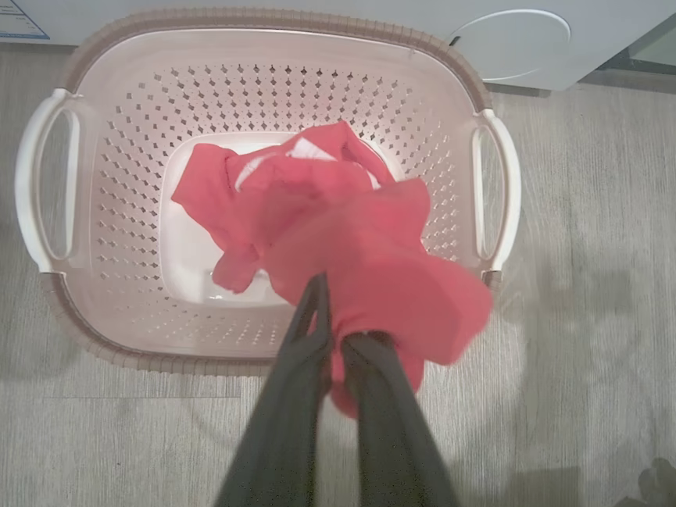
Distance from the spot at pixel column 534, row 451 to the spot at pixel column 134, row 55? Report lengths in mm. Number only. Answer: 543
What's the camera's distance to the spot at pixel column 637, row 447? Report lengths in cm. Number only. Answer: 43.3
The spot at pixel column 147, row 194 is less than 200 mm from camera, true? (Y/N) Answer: N.
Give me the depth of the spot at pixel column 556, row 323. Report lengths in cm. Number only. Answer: 43.8
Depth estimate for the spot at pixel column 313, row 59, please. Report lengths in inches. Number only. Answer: 12.2
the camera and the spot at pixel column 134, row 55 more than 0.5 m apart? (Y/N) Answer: N.
